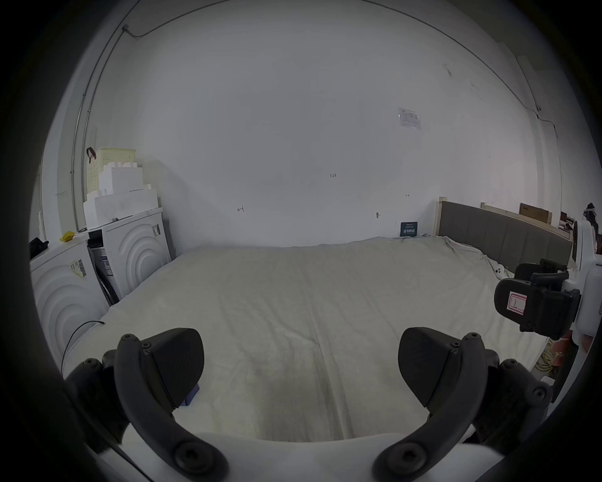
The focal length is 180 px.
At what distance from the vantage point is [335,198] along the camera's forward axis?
1197 mm

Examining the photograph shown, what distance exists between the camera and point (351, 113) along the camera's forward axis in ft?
3.349

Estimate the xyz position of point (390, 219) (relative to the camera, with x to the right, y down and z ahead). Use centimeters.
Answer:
(68.8, -17.1, 126.5)

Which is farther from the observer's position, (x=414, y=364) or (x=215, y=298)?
(x=215, y=298)

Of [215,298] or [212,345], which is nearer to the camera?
[212,345]

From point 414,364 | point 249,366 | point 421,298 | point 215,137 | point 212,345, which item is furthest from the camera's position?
point 215,137

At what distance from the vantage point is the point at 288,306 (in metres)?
0.572

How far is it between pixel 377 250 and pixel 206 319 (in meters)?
0.948

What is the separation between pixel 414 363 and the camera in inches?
2.42

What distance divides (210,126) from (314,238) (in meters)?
1.120

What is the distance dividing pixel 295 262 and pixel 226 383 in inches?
26.76

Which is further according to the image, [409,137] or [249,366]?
[409,137]

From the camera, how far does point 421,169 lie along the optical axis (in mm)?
1157

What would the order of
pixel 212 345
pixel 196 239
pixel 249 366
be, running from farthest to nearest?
1. pixel 196 239
2. pixel 212 345
3. pixel 249 366

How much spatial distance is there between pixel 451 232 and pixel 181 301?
5.589 feet

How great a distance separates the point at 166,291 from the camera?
615mm

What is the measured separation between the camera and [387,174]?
1.164 m

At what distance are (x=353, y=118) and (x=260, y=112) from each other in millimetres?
652

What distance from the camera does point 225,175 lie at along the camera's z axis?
1104 millimetres

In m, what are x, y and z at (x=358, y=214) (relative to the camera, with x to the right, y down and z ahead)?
(0.411, -0.199, 1.239)

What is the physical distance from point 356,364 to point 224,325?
0.389 metres

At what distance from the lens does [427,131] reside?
1062mm

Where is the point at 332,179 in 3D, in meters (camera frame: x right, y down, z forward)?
(0.215, -0.424, 1.160)
